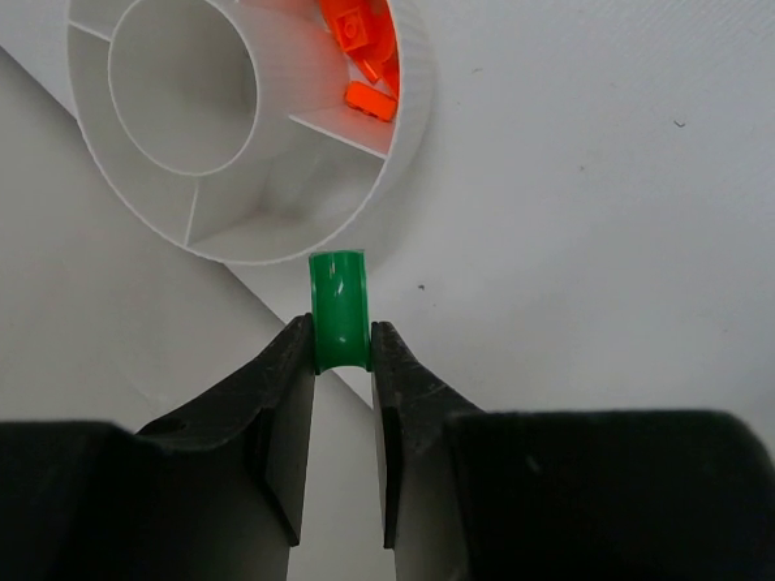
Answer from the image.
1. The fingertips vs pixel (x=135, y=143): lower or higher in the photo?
lower
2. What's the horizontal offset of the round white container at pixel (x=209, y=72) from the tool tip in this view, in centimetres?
left: 6.4
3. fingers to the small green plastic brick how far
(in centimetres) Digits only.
1.6
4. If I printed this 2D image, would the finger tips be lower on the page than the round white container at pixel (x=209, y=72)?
yes
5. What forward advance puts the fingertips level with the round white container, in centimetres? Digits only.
13.7
